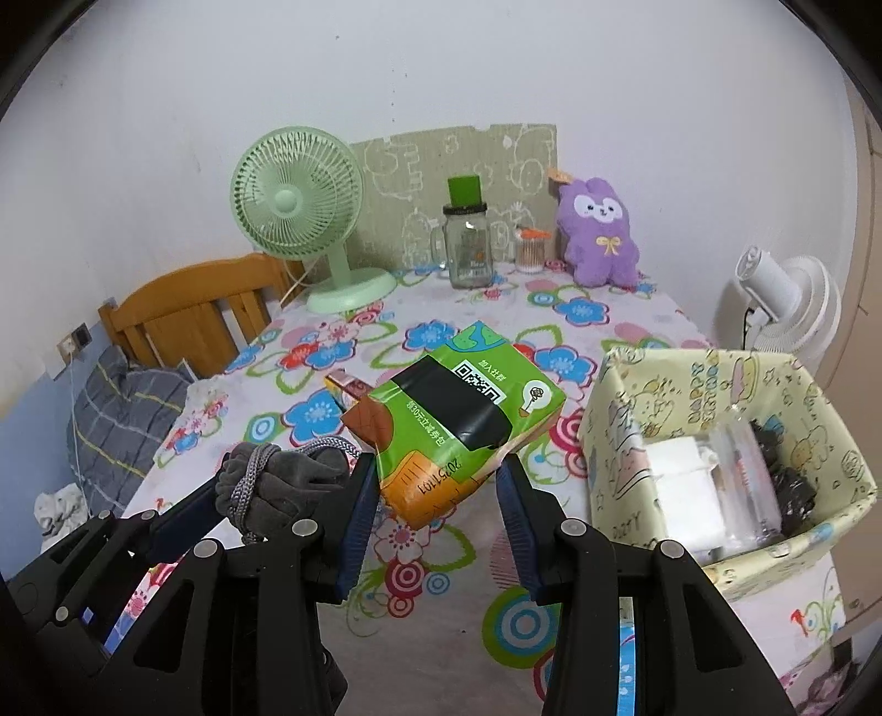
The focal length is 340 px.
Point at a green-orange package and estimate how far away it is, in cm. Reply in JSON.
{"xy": [445, 421], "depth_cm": 11.1}
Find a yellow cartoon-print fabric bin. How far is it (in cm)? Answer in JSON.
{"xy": [650, 394], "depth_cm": 20.1}
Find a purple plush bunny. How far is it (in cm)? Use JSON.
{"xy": [601, 252], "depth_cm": 47.9}
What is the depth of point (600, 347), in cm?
37.1
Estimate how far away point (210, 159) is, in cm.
53.0
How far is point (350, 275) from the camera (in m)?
0.633
